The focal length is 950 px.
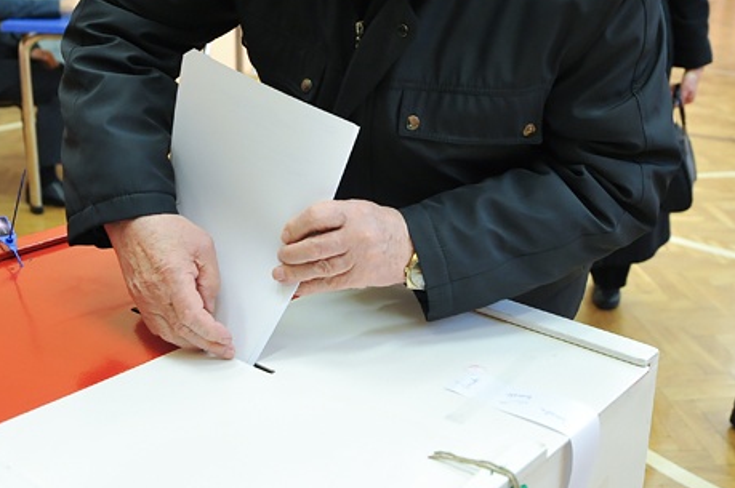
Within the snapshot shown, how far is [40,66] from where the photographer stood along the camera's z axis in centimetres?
379

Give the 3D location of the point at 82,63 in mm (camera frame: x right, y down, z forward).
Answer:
(-330, -211, 1112)

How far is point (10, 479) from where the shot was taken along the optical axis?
0.74 metres

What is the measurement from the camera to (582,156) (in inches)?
39.8

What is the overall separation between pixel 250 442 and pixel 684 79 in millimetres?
2229

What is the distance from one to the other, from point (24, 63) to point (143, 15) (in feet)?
8.28

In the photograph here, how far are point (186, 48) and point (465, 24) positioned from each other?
1.34 feet

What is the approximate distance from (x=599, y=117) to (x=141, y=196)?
19.1 inches

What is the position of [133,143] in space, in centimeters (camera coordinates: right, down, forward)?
(-25, -11, 104)

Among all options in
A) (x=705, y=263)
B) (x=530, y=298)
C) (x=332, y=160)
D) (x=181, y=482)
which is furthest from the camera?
(x=705, y=263)

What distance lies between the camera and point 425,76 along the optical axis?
3.31 ft

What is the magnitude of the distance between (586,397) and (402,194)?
1.14 ft

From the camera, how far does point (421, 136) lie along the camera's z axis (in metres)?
1.03

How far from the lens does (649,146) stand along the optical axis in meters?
1.00

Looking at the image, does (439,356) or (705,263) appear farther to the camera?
(705,263)

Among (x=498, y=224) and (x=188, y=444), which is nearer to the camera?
(x=188, y=444)

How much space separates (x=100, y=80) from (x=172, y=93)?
0.28 feet

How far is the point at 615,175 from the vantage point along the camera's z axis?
99 cm

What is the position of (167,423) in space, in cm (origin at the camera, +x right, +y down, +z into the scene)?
(-17, 15, 83)

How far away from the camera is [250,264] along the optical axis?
0.97m

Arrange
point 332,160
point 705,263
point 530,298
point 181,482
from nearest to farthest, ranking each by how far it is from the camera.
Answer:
point 181,482, point 332,160, point 530,298, point 705,263

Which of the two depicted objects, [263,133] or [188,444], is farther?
[263,133]

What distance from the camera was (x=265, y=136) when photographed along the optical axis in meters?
0.95
